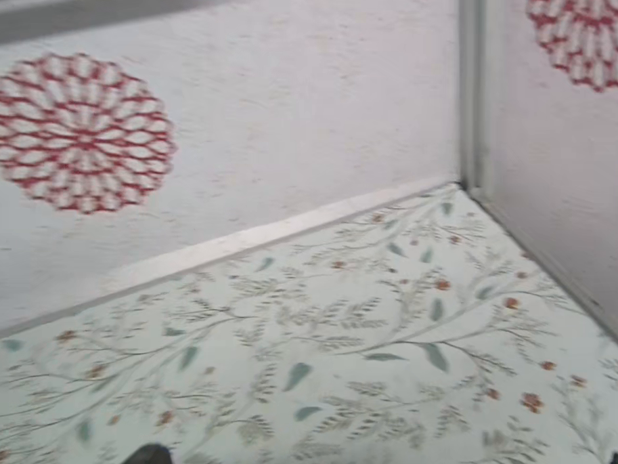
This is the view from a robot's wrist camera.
When the spot at [21, 271] and the spot at [115, 51] are compared by distance to the camera, the closer is the spot at [115, 51].
The distance of the spot at [434, 10] from the spot at [115, 51] is about 35.7 cm.
Measured from the camera, the spot at [442, 345] is 42.0 cm away.
The spot at [504, 137] lies at roughly 56.7 cm from the camera.
The distance between the lens and the spot at [453, 196] is 59.4 cm.
The spot at [442, 345] lies at a distance from the spot at [504, 137] of about 29.6 cm.
